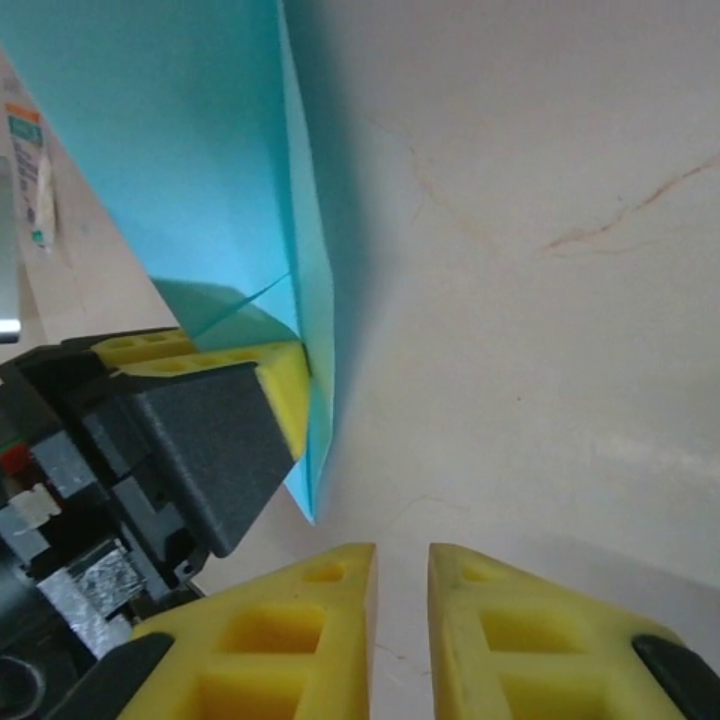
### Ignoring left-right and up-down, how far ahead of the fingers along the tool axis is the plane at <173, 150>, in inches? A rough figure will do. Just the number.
4

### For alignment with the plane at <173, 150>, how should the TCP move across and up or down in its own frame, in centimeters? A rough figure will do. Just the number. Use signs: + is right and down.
(-6, -5)

